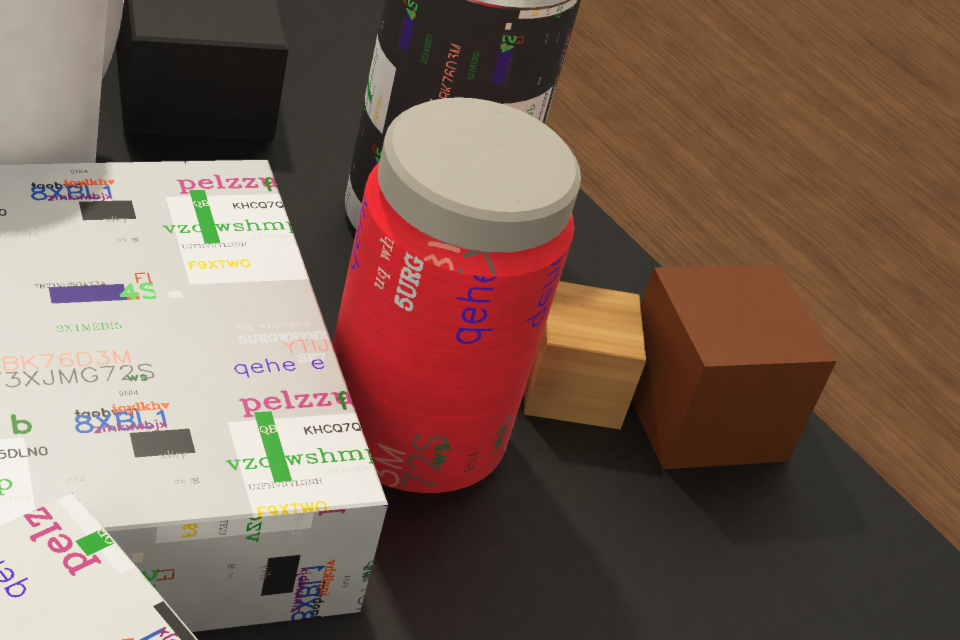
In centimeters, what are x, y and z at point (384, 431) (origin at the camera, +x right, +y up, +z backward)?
(-3.0, -3.4, -52.2)

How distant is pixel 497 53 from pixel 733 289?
114mm

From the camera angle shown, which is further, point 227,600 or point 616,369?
point 616,369

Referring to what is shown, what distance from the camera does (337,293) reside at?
23.98 inches

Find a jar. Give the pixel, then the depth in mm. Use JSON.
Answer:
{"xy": [452, 286], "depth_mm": 481}

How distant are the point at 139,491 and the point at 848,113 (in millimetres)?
1831

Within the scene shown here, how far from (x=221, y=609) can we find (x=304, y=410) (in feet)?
0.201

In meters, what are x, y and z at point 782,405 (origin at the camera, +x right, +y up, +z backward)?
(0.102, -0.029, -0.570)

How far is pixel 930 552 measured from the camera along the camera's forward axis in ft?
1.883

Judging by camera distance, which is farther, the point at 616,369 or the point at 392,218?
the point at 616,369

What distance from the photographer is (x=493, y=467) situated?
549 mm

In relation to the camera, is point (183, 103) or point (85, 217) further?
point (183, 103)

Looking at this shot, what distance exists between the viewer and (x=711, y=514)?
56.6cm

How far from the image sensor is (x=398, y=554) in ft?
1.719

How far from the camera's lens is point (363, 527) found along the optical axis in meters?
0.476

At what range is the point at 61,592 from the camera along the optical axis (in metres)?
0.400

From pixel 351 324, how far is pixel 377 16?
0.911 ft

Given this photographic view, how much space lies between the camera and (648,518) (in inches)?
21.97
